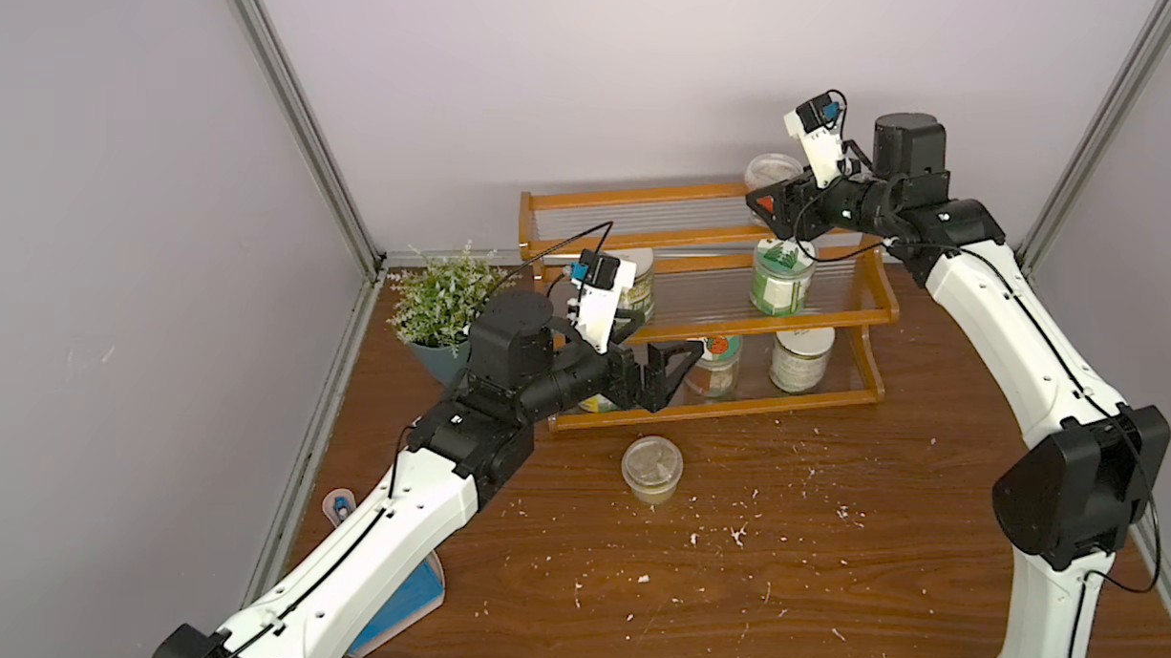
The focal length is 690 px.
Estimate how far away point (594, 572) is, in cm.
88.0
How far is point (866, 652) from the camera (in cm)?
81.6
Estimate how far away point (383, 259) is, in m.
1.282
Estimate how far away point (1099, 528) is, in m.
0.543
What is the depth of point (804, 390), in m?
1.022
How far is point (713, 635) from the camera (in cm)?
83.3
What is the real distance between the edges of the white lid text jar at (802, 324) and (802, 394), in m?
0.113
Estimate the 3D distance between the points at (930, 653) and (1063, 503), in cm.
40.5
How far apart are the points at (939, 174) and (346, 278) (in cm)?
101.5
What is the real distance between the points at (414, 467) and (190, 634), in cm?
16.6
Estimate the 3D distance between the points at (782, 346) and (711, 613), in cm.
36.3
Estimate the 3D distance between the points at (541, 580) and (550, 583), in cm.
1.4
